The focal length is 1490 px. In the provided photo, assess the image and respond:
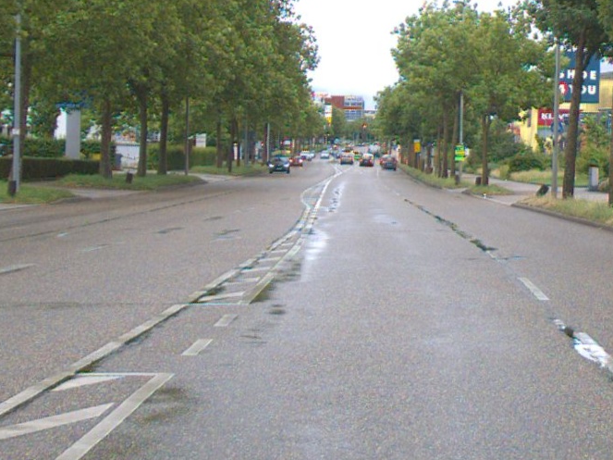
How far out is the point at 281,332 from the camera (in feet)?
42.6

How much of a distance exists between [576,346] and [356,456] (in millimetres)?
4728

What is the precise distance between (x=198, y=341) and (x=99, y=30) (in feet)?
127

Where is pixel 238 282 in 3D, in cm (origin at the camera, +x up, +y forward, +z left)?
(-58, 1785, 79)

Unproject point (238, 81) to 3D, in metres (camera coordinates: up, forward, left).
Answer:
(7.02, 74.92, 3.37)

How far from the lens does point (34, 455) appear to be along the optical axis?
772 cm

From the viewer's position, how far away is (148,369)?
35.1 ft

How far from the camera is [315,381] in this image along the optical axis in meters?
10.2

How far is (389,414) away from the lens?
878 centimetres

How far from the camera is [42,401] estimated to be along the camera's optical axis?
30.9 ft

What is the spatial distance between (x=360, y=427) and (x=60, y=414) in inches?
71.5

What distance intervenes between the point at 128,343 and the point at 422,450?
4.59 m

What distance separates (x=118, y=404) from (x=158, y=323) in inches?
180

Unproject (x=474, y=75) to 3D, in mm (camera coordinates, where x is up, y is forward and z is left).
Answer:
(6933, 69908, -7946)

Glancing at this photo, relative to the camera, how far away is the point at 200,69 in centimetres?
6494

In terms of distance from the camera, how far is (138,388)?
992cm

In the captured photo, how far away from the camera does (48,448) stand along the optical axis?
7.96m
